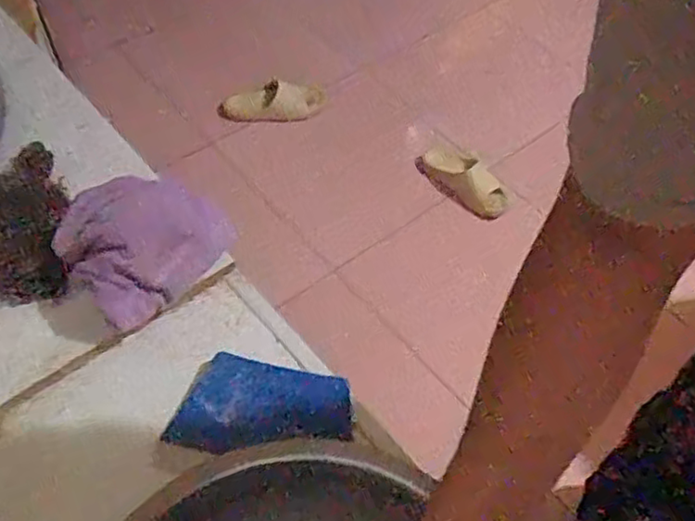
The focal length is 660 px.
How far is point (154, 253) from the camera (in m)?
0.643
